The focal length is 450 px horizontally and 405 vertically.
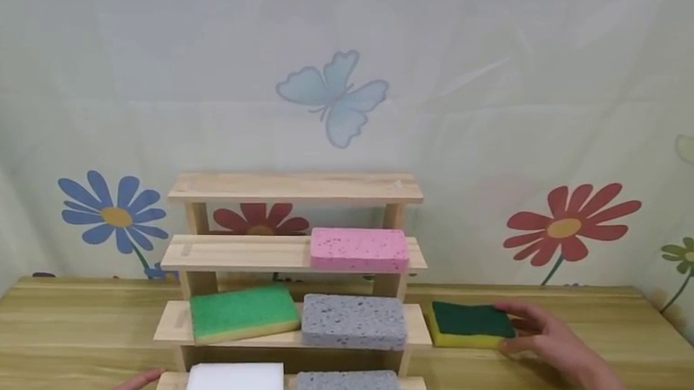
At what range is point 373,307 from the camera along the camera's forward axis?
1.587ft

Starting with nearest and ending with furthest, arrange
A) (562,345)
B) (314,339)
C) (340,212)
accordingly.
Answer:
(314,339), (562,345), (340,212)

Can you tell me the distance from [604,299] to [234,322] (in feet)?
1.931

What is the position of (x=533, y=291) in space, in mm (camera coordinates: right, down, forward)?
(294, 171, 743)

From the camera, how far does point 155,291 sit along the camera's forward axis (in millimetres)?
684

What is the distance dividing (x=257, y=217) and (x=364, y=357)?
0.851 feet

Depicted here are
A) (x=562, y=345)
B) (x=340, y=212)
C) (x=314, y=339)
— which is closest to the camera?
(x=314, y=339)

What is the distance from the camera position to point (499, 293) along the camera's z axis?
0.728 m

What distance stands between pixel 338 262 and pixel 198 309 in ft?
0.537

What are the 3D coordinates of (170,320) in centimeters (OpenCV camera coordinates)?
(-19.5, 15.4, 46.8)

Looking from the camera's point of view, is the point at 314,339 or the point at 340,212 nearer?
the point at 314,339

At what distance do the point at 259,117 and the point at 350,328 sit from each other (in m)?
0.290

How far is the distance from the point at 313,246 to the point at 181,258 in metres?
0.148

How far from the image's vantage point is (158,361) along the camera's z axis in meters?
0.545

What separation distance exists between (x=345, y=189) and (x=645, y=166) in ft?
1.265

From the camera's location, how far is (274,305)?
0.477 meters

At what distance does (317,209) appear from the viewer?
634 millimetres

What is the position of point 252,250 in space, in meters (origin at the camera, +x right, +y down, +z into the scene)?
(-0.108, 0.070, 0.506)

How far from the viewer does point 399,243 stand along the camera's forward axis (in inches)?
20.03

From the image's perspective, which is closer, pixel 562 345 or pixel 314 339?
pixel 314 339

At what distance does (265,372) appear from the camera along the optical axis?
434 millimetres

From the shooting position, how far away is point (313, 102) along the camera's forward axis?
0.540m

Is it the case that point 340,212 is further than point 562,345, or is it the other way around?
point 340,212
